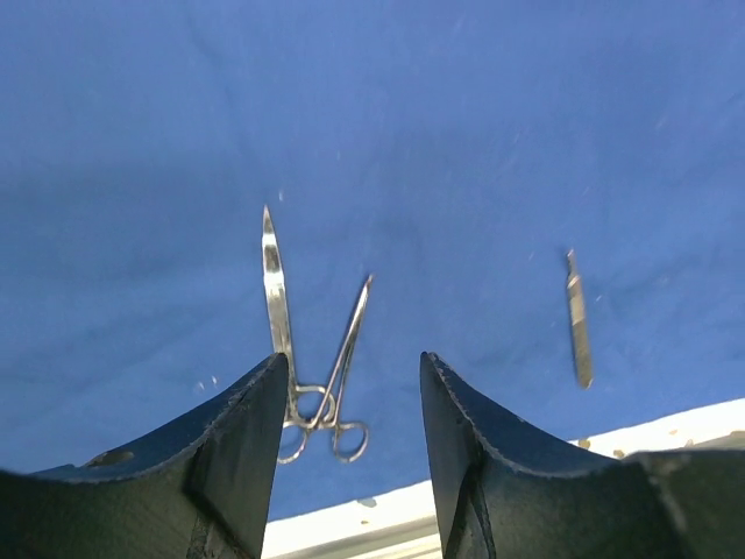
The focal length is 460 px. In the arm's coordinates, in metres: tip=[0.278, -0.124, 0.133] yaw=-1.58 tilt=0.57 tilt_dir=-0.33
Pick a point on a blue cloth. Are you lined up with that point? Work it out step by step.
Blue cloth: pixel (431, 144)
Where the gripper would land: (321, 264)
Gap right in the picture ≈ 0.061 m
Gap up in the picture ≈ 0.066 m
Picture right, in the arm's axes = (cos(yaw), sin(yaw)) = (cos(-1.58), sin(-1.58)) = (-0.009, -1.000)
Picture up, in the arm's axes = (-sin(yaw), cos(yaw)) = (1.000, -0.009)
Move = gap right · picture right + gap up · picture up = 0.061 · (-0.009, -1.000) + 0.066 · (1.000, -0.009) = (0.065, -0.062) m
New position = tip + move = (0.278, -0.124) + (0.065, -0.062) = (0.343, -0.186) m
Distance to move = √(0.065² + (-0.062)²) = 0.090 m
Lined up (within 0.02 m)? 0.090 ≥ 0.02, so no
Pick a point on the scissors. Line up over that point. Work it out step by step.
Scissors: pixel (327, 419)
Where the gripper would land: (321, 264)
Gap right in the picture ≈ 0.001 m
Gap up in the picture ≈ -0.102 m
Picture right, in the arm's axes = (cos(yaw), sin(yaw)) = (cos(-1.58), sin(-1.58)) = (-0.009, -1.000)
Picture up, in the arm's axes = (-sin(yaw), cos(yaw)) = (1.000, -0.009)
Move = gap right · picture right + gap up · picture up = 0.001 · (-0.009, -1.000) + (-0.102) · (1.000, -0.009) = (-0.102, 0.000) m
New position = tip + move = (0.278, -0.124) + (-0.102, 0.000) = (0.176, -0.124) m
Distance to move = √((-0.102)² + 0.000²) = 0.102 m
Lined up to begin with (within 0.02 m)? 0.102 ≥ 0.02, so no
